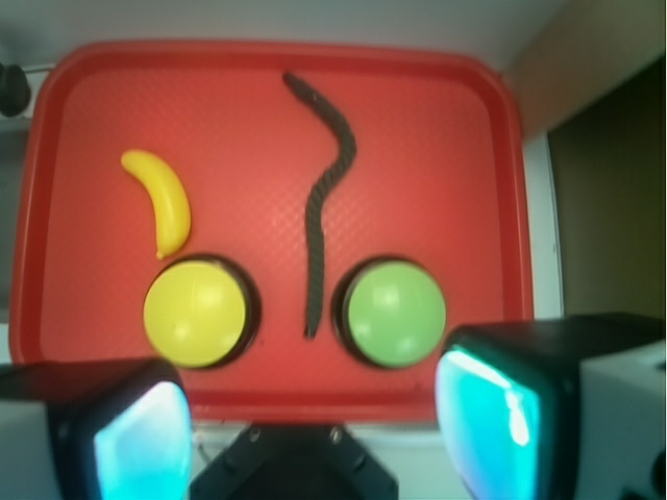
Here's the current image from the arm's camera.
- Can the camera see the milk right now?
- No
- need distance the green button at (x=396, y=314) to the spot at pixel (x=277, y=398)
Round it.
- 11 cm
- Give an estimate of the distance between the spot at pixel (x=424, y=324) and the larger yellow-topped button at (x=195, y=314). Round it.
- 16 cm
- Range to the yellow plastic banana? Round it.
- 25 cm
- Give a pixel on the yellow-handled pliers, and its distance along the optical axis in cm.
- Yellow-handled pliers not visible
